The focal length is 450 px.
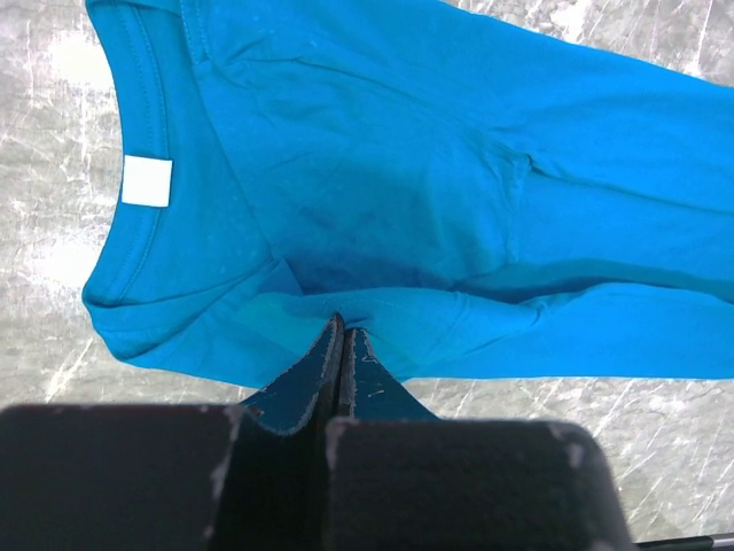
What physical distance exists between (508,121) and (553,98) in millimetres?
36

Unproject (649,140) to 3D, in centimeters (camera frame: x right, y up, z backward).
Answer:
(21.3, 10.3, -33.2)

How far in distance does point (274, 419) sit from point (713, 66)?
42.4cm

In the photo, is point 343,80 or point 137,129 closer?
point 137,129

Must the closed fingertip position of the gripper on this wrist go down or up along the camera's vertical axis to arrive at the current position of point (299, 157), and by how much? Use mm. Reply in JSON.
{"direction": "up", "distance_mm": 89}

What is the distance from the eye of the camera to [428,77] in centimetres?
27.1

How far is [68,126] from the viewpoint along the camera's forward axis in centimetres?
23.0

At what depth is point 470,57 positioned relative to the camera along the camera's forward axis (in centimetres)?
27.5

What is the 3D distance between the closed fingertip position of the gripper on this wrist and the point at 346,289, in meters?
0.150

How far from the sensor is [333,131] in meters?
0.265

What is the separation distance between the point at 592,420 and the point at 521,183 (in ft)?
0.799

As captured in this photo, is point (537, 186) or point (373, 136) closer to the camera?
point (373, 136)

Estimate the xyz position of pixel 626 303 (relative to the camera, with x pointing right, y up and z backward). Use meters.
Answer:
(0.212, -0.020, -0.361)

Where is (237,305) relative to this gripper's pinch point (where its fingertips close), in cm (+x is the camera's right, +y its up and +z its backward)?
(-7.3, 0.1, -12.9)

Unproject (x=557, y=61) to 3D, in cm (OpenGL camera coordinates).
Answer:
(12.6, 14.2, -29.2)

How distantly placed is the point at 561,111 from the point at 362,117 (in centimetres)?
14.0

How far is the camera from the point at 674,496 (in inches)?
19.09

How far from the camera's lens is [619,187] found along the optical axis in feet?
1.100

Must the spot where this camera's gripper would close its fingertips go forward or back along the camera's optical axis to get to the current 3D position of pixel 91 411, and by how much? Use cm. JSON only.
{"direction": "back", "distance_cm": 11.5}

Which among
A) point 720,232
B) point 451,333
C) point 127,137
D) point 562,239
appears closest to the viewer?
point 127,137

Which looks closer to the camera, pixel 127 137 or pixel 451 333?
pixel 127 137

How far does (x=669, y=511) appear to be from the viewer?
0.489 metres

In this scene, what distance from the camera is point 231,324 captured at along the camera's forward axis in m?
0.279

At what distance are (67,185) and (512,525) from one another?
0.276 meters

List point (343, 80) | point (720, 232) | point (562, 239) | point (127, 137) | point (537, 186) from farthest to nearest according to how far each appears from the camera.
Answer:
1. point (720, 232)
2. point (562, 239)
3. point (537, 186)
4. point (343, 80)
5. point (127, 137)

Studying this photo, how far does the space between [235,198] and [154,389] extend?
0.437 ft

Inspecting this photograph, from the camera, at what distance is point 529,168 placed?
0.307 metres
